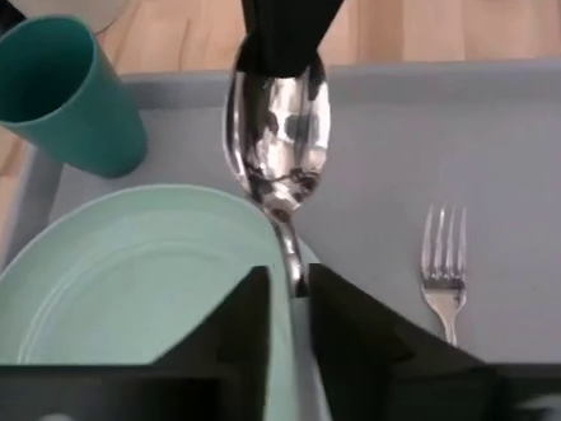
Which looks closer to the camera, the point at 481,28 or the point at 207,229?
the point at 207,229

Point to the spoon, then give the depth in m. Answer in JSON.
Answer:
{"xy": [279, 138], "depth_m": 0.106}

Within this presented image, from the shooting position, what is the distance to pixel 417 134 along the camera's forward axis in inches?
11.84

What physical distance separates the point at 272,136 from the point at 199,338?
2.26 inches

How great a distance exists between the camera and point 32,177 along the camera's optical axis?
306mm

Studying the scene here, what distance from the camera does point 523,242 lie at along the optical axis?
269 millimetres

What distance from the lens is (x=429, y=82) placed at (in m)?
0.300

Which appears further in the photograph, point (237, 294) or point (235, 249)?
point (235, 249)

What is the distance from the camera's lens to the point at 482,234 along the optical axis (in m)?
0.273

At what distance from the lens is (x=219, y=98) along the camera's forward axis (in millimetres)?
322

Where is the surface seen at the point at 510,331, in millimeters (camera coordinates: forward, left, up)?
(252, -135, -71)

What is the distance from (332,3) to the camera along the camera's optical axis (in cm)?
10.4

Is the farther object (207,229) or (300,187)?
(207,229)

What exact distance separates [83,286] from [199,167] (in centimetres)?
11.9

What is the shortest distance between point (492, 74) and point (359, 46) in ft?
0.329

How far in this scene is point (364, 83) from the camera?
0.305 meters

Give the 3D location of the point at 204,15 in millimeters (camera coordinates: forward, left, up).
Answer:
(367, 69, 176)

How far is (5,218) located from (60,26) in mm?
166
